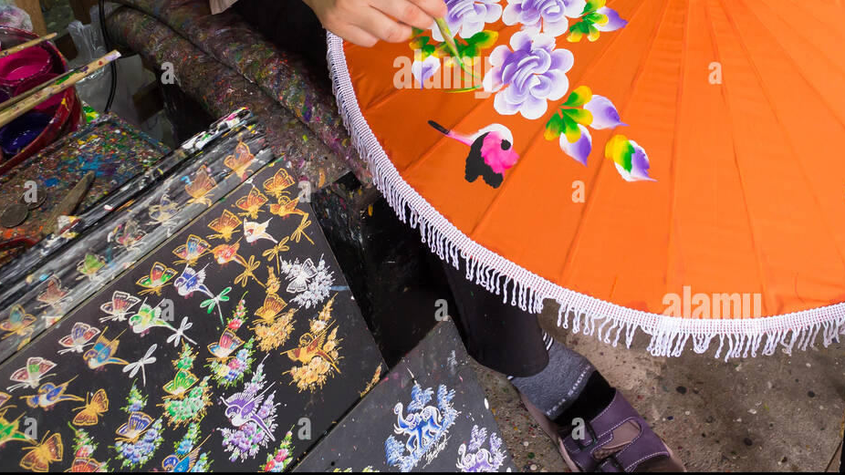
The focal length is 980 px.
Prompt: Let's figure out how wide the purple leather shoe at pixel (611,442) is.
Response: Looks like 10.7cm.

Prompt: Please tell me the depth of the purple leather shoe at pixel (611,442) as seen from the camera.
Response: Somewhere near 130.3cm.

